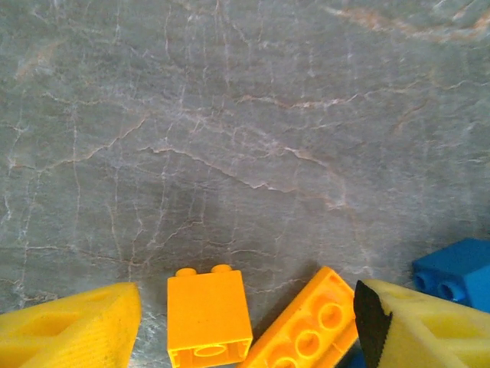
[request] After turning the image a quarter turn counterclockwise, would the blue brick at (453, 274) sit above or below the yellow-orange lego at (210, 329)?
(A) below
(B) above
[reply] (B) above
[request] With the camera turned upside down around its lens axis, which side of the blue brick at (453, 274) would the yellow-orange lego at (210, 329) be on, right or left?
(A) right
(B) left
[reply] (A) right
